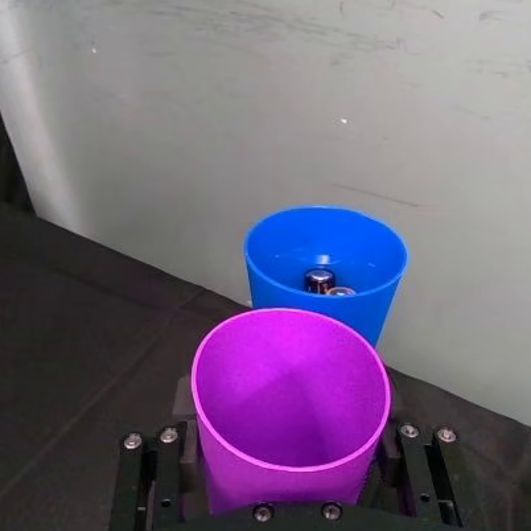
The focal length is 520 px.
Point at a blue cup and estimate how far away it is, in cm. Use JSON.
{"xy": [291, 242], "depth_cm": 23.2}
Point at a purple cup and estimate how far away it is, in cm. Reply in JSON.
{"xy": [279, 407], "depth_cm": 15.9}
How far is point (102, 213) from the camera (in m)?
1.008
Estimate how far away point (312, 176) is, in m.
0.699
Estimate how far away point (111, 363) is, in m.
0.386
